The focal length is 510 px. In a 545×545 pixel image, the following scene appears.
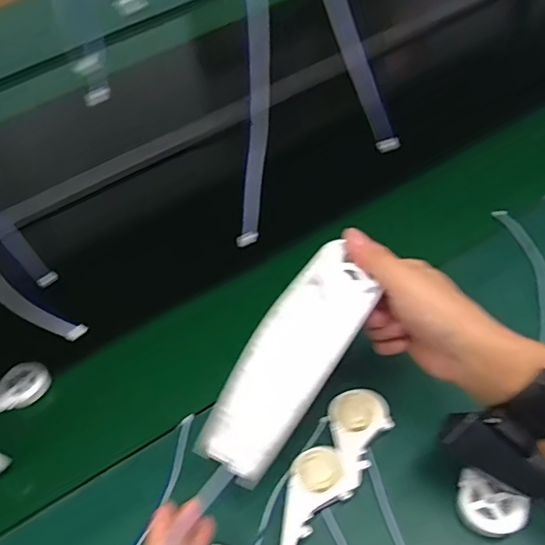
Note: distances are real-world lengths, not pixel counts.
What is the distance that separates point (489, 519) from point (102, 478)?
0.311 meters

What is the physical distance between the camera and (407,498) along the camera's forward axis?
0.383 m

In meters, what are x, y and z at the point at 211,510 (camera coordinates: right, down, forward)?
(-0.050, 0.193, 0.378)

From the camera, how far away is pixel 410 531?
14.38 inches

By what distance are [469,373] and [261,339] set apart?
0.477 ft

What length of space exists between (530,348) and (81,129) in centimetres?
30.5

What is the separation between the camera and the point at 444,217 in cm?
94.6

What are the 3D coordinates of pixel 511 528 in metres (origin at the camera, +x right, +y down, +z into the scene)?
(0.170, 0.186, 0.353)

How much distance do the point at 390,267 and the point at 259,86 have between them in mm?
172

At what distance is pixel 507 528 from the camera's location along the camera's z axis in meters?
0.353

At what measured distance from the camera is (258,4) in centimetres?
23.5

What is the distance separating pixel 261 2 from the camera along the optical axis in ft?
0.773

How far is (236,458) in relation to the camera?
338mm

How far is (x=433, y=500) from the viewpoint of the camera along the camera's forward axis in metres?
0.382

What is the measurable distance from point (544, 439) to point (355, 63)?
267mm

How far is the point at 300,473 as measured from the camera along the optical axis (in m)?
0.393

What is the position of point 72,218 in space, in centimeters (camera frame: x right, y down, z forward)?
(-19.3, -4.7, 48.4)
